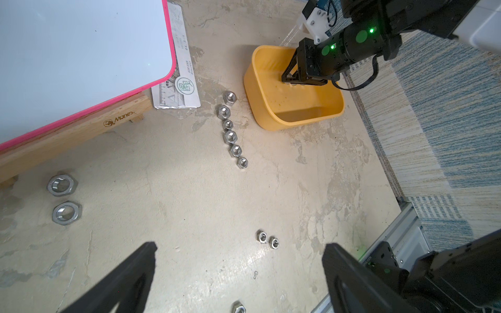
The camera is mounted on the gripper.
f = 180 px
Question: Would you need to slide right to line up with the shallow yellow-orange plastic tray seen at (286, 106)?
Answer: yep

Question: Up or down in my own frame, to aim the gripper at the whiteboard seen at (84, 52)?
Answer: up

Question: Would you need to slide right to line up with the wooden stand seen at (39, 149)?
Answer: nope

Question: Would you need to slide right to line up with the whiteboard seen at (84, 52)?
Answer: nope

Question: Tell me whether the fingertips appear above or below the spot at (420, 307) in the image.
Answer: above

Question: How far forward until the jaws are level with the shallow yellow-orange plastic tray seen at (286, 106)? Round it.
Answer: about 36 cm

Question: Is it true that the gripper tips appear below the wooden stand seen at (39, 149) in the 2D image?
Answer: yep

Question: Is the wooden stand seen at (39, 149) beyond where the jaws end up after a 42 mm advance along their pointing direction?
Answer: yep

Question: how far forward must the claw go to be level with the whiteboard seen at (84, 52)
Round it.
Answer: about 13 cm

